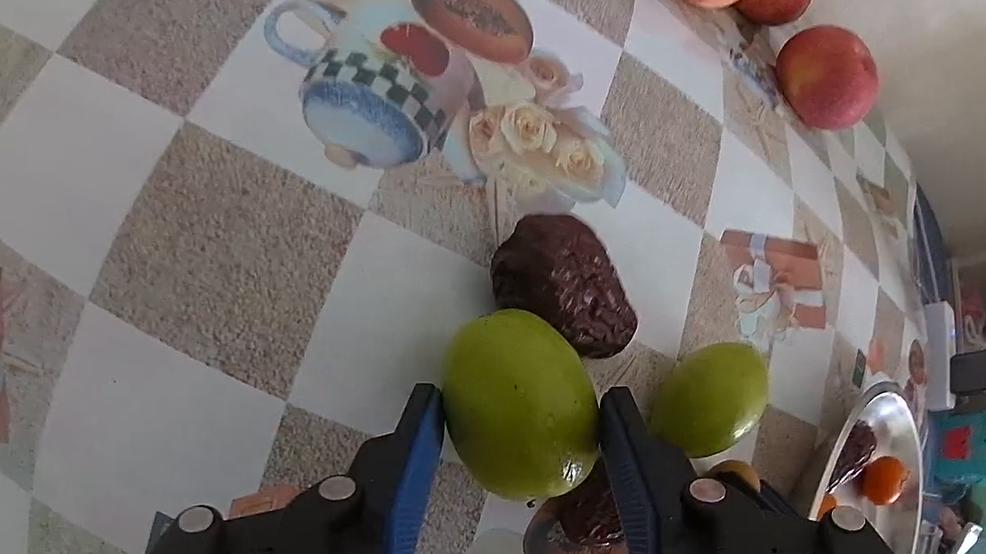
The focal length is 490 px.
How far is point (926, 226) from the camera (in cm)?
44.1
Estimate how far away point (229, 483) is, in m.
0.10
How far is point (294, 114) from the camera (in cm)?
13.3
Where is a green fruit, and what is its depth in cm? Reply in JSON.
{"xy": [520, 413], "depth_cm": 10.4}
